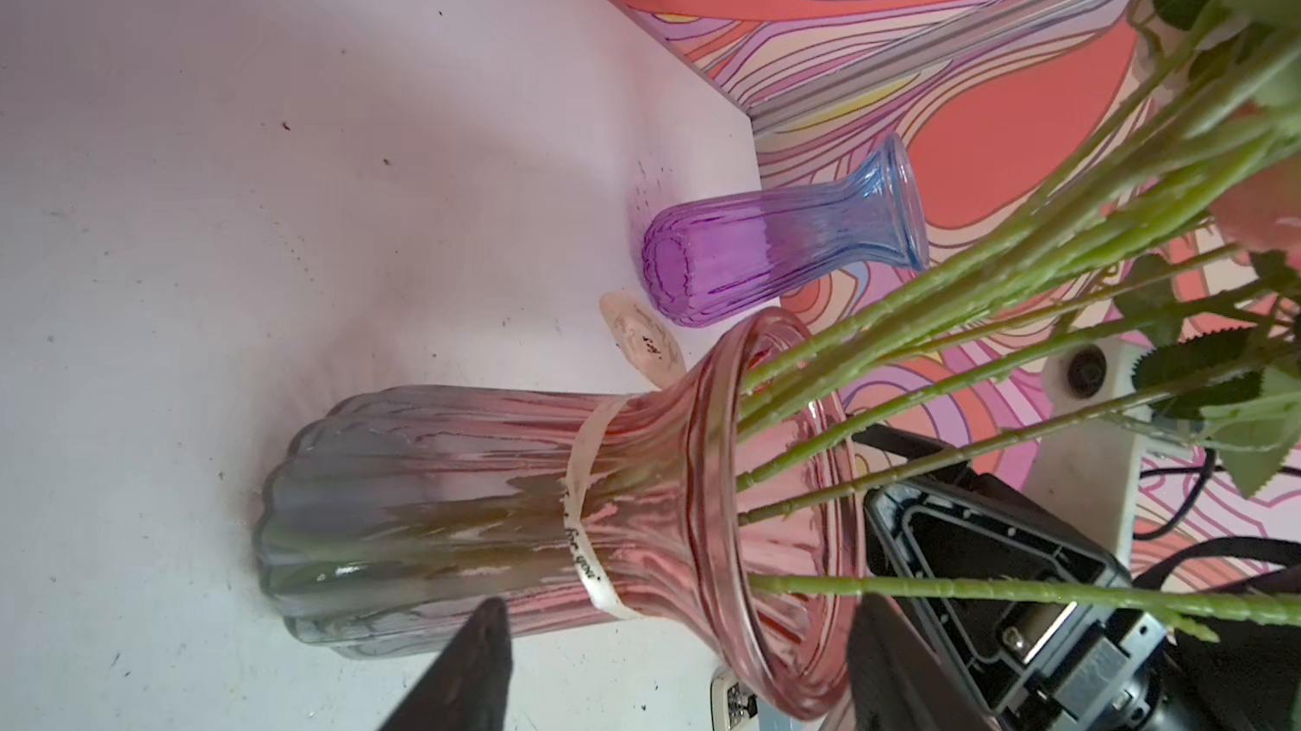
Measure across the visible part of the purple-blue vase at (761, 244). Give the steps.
True size ≈ 23.1 cm
Edge pixels: (644, 280), (919, 198)
Size in pixels = √((919 - 644)² + (280 - 198)²) = 287 px
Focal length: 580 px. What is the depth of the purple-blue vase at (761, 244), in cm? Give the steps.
Depth = focal length · true size / size in pixels = 580 · 23.1 / 287 = 46.7 cm
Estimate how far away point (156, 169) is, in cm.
22.5
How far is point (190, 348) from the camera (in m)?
0.223
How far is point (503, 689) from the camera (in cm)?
9.3
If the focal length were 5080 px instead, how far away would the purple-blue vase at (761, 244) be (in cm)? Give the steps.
Depth = focal length · true size / size in pixels = 5080 · 23.1 / 287 = 408.9 cm
